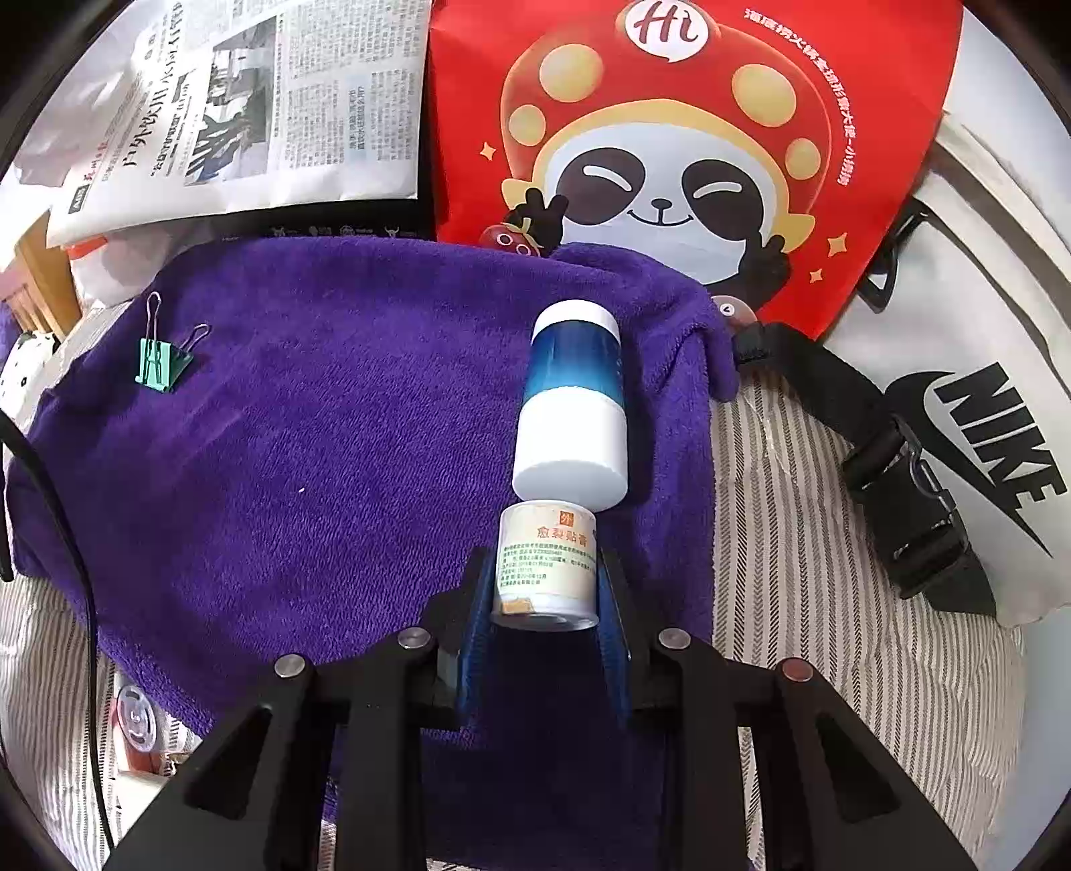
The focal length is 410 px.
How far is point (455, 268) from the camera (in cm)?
17.3
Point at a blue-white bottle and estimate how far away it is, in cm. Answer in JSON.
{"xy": [573, 409], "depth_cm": 12.2}
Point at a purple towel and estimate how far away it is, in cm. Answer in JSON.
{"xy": [321, 456], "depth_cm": 14.3}
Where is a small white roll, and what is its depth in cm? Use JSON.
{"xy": [545, 563], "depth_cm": 10.2}
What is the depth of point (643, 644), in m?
0.077
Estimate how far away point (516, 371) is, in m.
0.172
